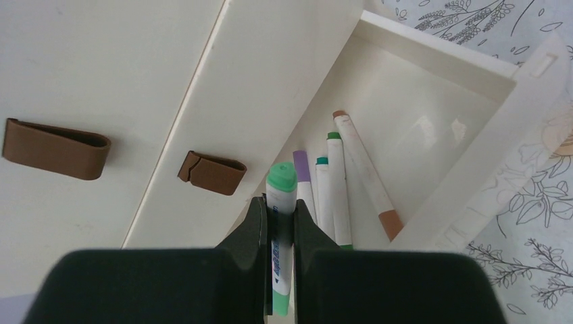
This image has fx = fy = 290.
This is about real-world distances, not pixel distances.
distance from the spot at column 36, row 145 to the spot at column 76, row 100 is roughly 2.5 cm
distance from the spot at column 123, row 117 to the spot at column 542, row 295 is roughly 23.3 cm
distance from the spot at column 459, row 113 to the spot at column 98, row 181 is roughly 21.8 cm
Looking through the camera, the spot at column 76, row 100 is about 12.2 cm away.
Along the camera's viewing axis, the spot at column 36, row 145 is 12.2 cm out.
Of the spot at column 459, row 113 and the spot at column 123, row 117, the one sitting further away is the spot at column 459, row 113.
